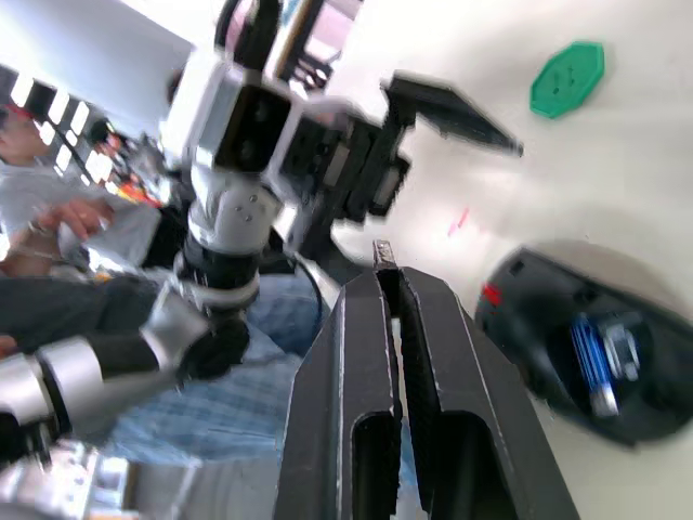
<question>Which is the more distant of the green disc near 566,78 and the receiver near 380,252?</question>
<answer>It would be the green disc.</answer>
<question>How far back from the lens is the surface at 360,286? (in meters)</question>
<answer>About 0.082 meters.</answer>
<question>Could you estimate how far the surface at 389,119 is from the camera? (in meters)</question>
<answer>Its depth is about 0.216 meters.</answer>
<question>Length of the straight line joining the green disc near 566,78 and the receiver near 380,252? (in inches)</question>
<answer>Around 8.4 inches, point to point.</answer>
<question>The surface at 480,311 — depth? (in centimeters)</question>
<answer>The depth is 22.4 centimeters.</answer>
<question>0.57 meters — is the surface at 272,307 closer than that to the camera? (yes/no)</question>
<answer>No.</answer>
